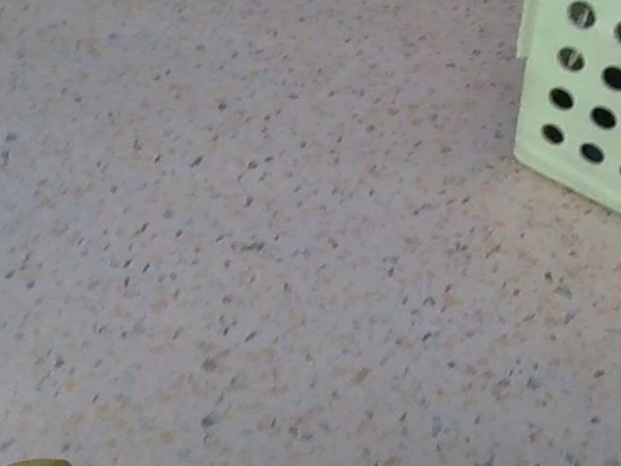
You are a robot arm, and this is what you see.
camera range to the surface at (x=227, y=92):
27.6 centimeters
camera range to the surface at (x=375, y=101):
26.7 centimeters
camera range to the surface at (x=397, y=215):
22.8 centimeters
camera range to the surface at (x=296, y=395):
18.7 centimeters
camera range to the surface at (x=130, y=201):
23.9 centimeters
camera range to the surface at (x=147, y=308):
21.0 centimeters
